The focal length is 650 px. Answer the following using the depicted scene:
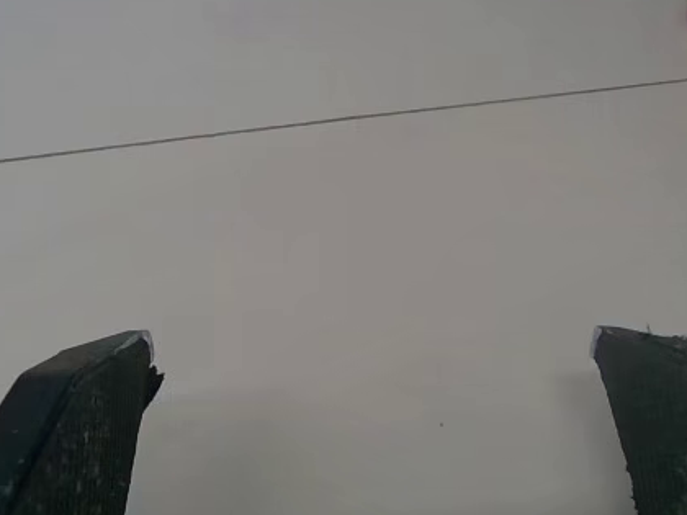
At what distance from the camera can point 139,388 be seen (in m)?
0.093

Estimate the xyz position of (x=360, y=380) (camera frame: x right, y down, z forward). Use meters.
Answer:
(0.003, 0.025, 0.129)

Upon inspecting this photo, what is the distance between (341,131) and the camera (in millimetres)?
202

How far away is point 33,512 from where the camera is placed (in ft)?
0.196

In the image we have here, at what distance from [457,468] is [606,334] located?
34 millimetres

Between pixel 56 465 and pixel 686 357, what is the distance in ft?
0.242

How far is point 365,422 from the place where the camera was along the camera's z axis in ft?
0.398

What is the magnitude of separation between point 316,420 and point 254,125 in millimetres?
116

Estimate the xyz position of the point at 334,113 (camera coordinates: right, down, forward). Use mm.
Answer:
(-3, -45, 208)

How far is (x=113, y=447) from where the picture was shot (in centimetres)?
8.0

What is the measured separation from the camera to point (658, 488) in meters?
0.081

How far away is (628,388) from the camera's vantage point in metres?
0.091

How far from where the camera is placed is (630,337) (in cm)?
9.6

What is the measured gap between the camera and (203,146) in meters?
0.206

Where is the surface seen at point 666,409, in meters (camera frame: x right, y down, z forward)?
(0.040, 0.019, 0.079)
